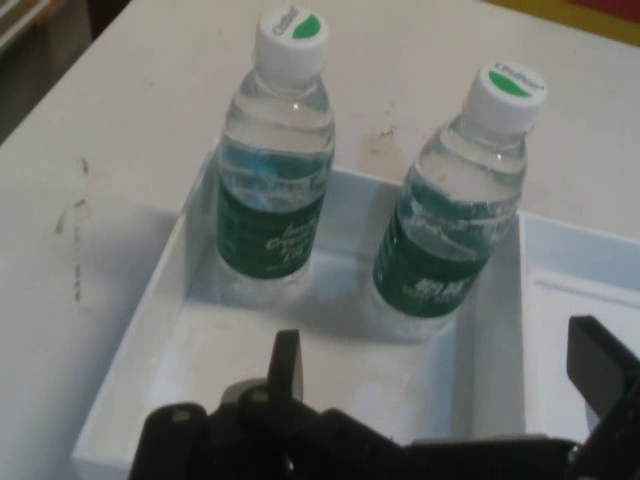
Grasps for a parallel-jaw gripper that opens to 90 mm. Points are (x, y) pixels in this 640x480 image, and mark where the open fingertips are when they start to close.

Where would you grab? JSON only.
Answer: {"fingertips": [[418, 137], [562, 149]]}

